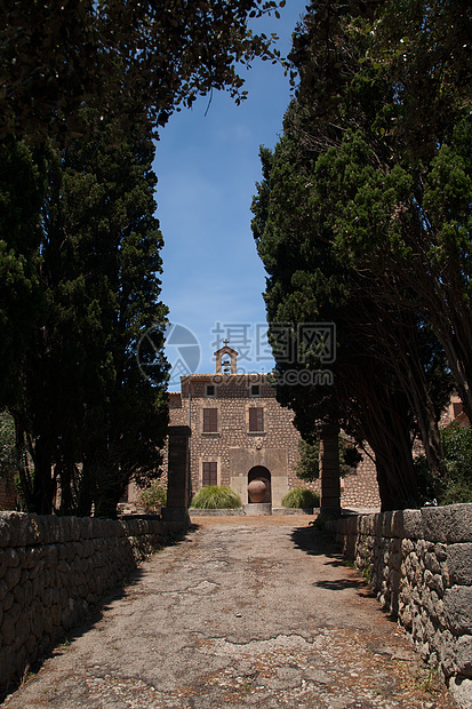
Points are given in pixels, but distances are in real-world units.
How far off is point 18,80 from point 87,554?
196 inches

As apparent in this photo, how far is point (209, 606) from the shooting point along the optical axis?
6.21m

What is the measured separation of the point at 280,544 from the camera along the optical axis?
10.7 metres

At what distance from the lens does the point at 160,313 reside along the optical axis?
448 inches

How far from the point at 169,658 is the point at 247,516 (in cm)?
1376

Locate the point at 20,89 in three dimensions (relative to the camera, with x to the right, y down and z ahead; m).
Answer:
(-1.19, -1.45, 2.99)

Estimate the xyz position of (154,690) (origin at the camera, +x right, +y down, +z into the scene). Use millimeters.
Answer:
(-596, 2465, 4008)

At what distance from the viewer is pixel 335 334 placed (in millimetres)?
8547

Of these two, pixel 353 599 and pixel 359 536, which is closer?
pixel 353 599

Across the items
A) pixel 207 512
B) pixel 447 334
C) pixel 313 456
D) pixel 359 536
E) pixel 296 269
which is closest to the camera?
pixel 447 334

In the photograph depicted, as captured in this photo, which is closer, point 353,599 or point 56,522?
point 56,522

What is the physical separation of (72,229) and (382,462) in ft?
21.2

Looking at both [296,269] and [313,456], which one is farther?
[313,456]

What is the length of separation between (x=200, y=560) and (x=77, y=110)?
759 cm

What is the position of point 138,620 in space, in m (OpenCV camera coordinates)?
(-1.03, 2.82, 5.79)

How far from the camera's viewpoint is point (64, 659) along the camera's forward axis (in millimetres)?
4594

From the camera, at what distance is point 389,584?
588 cm

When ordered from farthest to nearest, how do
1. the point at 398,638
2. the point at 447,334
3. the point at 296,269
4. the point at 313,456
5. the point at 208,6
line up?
the point at 313,456 → the point at 296,269 → the point at 447,334 → the point at 398,638 → the point at 208,6

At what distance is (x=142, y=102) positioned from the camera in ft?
13.8

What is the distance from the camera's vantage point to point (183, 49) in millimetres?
4125

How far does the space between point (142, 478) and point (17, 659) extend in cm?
878

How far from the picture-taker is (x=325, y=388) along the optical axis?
977 cm

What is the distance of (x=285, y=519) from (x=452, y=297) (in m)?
12.1
